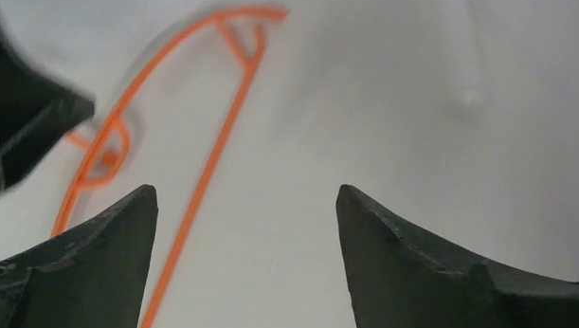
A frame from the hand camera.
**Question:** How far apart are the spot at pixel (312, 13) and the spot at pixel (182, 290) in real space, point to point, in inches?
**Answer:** 11.4 in

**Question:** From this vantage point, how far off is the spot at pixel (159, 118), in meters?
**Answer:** 0.337 m

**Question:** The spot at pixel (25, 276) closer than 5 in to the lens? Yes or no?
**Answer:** yes

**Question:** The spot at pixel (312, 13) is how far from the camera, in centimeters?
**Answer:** 41.1 cm

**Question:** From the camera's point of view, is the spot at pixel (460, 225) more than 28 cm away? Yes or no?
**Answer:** yes

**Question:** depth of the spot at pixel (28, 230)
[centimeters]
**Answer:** 28.7 cm

